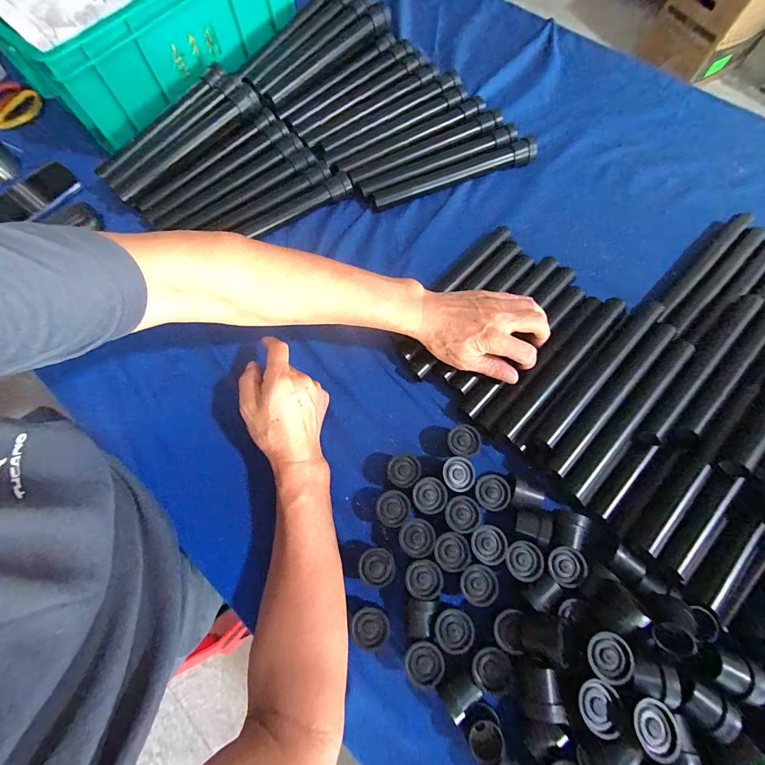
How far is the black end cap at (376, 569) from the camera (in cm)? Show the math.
Endpoints: (376, 547), (376, 587)
Real span ≈ 4.1 cm
Apparent span = 587 - 547 = 40 px
Focal length ≈ 360 px
Distance from the camera = focal length · real span / apparent span = 360 · 4.1 / 40 = 36.9 cm
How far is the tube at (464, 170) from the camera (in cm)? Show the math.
Endpoints: (372, 201), (536, 146)
Real span ≈ 25.2 cm
Apparent span = √((536 - 372)² + (201 - 146)²) = 173 px
Distance from the camera = focal length · real span / apparent span = 360 · 25.2 / 173 = 52.4 cm
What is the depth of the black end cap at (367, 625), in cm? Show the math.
Endpoints: (369, 606), (369, 650)
Real span ≈ 4.2 cm
Apparent span = 650 - 606 = 44 px
Distance from the camera = focal length · real span / apparent span = 360 · 4.2 / 44 = 34.4 cm
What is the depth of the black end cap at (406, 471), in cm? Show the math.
Endpoints: (386, 471), (421, 471)
Real span ≈ 3.9 cm
Apparent span = 421 - 386 = 35 px
Distance from the camera = focal length · real span / apparent span = 360 · 3.9 / 35 = 40.1 cm
